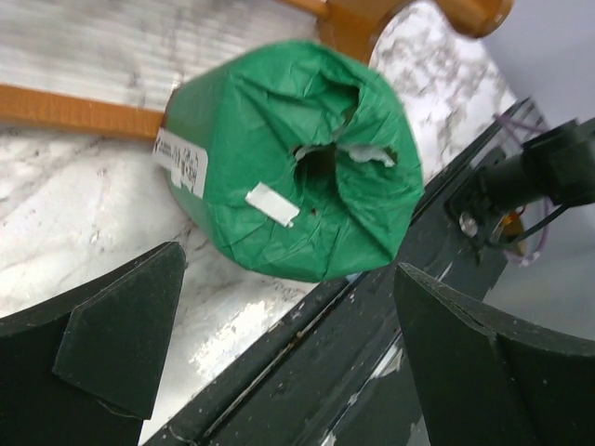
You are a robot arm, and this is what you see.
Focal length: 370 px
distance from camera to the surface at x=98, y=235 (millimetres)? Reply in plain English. The range from the camera to the surface at x=98, y=235 is 219 millimetres.
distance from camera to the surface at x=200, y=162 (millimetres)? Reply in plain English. The range from the camera to the surface at x=200, y=162 is 151 millimetres.
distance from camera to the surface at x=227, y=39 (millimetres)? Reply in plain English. The range from the camera to the surface at x=227, y=39 is 319 millimetres.
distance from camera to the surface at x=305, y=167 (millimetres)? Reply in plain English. The range from the camera to the surface at x=305, y=167 is 191 millimetres.
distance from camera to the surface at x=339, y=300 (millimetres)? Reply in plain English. The range from the camera to the surface at x=339, y=300 is 307 millimetres.
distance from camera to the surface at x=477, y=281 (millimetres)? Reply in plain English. The range from the camera to the surface at x=477, y=281 is 412 millimetres.
